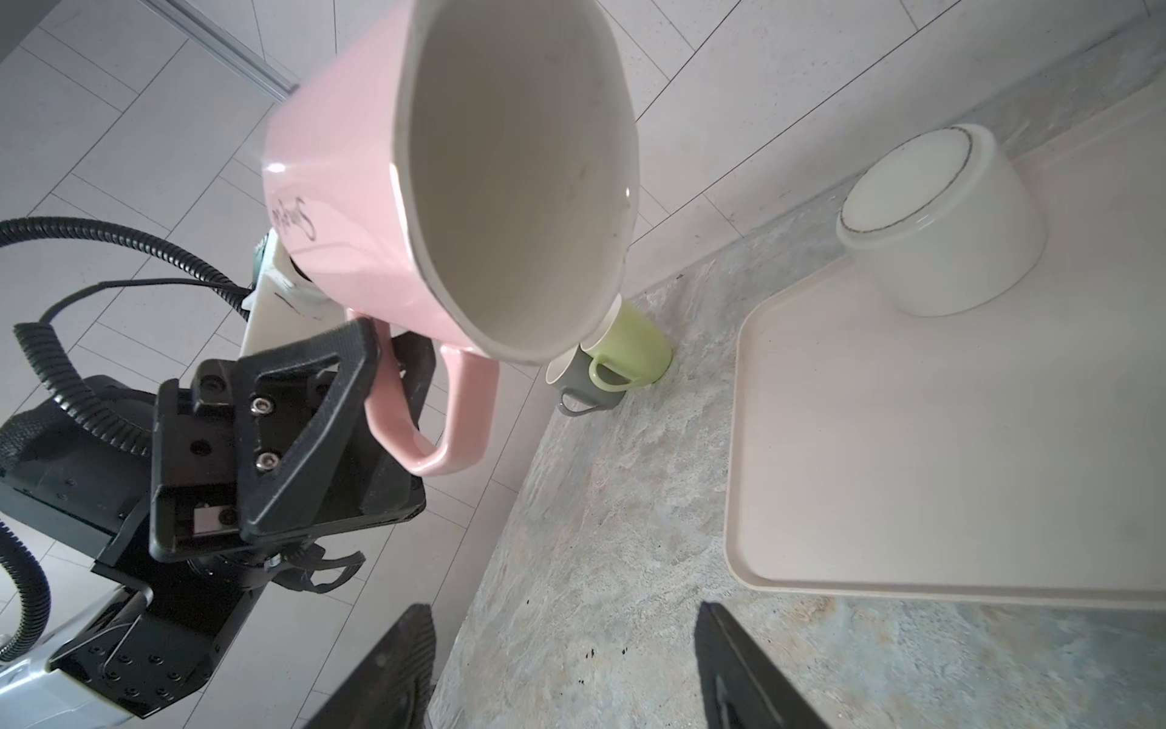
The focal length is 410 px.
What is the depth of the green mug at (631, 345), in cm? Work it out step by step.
Real size ~ 10.5 cm
Endpoints: (600, 388), (650, 321)
Size in pixels = sqrt((650 - 600)**2 + (388 - 321)**2) = 84 px
Depth = focal length * real size / size in pixels = 410 * 10.5 / 84 = 51.2 cm
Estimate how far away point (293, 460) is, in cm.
14.9
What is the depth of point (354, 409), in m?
0.142
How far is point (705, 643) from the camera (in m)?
0.086
